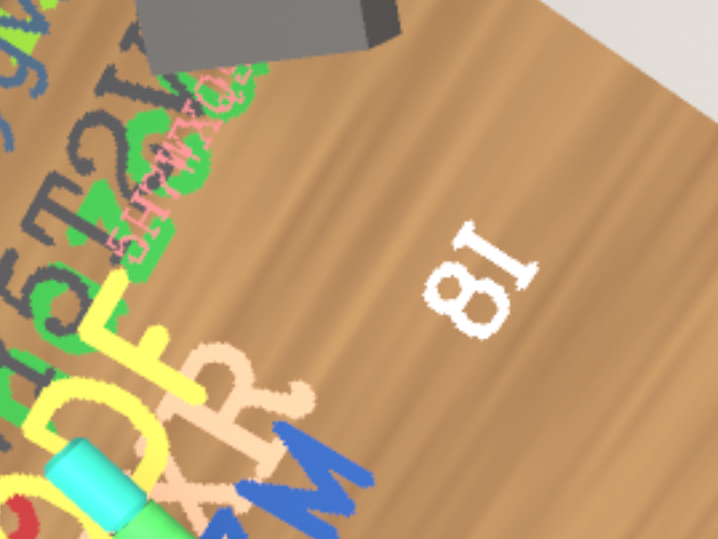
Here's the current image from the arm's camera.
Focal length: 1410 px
What depth does the camera see point (708,262) at?
Answer:
approx. 18.8 cm
What's the depth to point (447,180)?
Answer:
approx. 19.2 cm
How far away from the viewer does point (110,110) sit?
Answer:
approx. 19.9 cm
What's the distance between point (625,441) and point (367,209)?
Answer:
approx. 4.8 cm
For this image, determine the depth of point (41,318).
Answer:
approx. 20.7 cm
